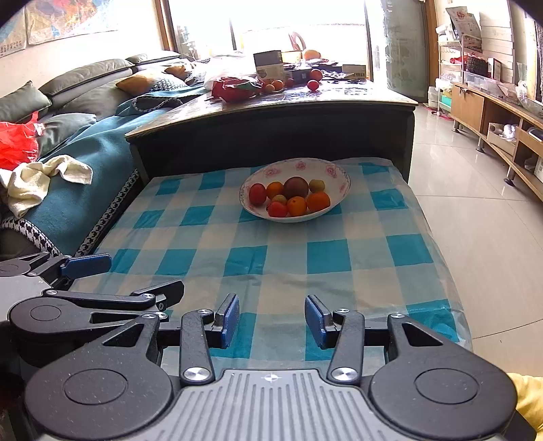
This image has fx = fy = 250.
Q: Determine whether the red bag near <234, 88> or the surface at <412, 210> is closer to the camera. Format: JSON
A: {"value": "surface at <412, 210>"}
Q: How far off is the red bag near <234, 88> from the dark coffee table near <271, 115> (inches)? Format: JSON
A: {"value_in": 4.8}
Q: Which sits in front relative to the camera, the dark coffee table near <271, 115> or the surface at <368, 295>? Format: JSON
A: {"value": "surface at <368, 295>"}
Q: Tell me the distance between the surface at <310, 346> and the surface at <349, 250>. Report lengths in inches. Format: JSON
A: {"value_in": 5.4}
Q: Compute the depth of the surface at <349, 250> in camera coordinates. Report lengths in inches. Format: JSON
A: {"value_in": 12.2}
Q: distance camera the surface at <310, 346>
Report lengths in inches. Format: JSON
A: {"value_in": 9.0}
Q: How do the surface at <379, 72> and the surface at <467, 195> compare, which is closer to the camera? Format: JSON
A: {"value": "surface at <467, 195>"}
